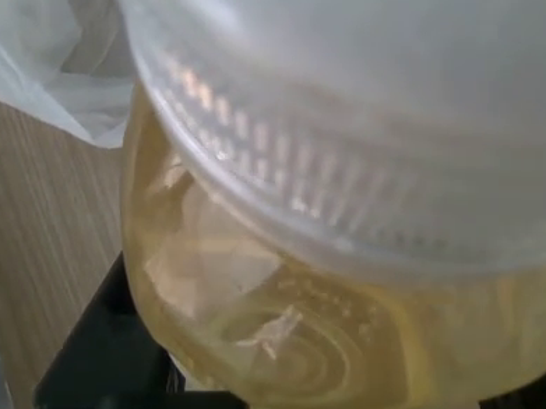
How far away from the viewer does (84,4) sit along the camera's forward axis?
370 mm

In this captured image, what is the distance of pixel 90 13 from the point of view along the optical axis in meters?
0.374

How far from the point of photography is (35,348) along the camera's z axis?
0.918 ft

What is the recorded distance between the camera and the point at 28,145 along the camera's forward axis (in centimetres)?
32.5

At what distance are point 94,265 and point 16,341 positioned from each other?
0.064 meters

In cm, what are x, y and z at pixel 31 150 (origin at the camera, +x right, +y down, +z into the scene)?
(-17.2, -3.9, 32.5)

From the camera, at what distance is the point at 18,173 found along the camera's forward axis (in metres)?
0.315

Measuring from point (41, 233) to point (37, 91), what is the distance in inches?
3.67

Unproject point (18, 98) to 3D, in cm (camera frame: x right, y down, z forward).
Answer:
(-17.4, -7.3, 31.1)

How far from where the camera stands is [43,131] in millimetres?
333

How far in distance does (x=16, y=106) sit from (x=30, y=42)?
0.060 metres

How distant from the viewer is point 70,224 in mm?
316

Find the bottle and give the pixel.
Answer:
(388,239)

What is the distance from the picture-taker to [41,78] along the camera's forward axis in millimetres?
294
